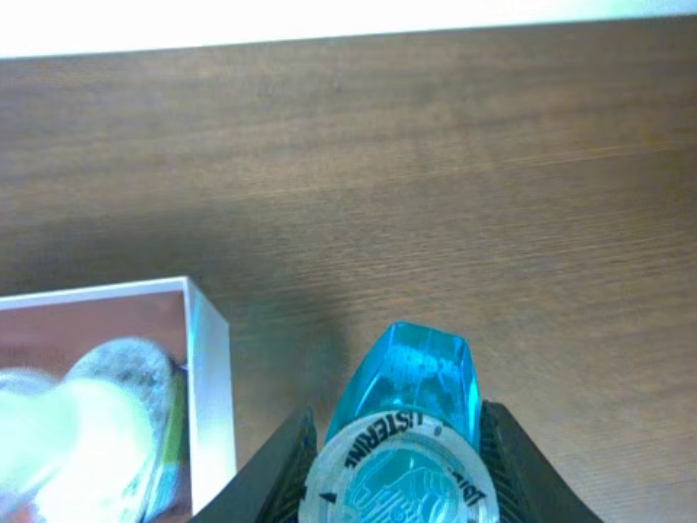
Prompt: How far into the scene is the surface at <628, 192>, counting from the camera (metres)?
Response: About 0.361 metres from the camera.

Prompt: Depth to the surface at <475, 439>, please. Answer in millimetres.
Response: Roughly 83 millimetres.

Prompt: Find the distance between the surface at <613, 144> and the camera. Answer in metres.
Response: The camera is 0.378 metres from the surface at <613, 144>.

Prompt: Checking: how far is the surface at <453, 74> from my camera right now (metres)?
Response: It's roughly 0.396 metres from the lens.

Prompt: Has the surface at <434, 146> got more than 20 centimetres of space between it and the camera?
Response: yes

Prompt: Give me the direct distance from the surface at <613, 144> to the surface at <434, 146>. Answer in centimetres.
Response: About 15.4 centimetres.

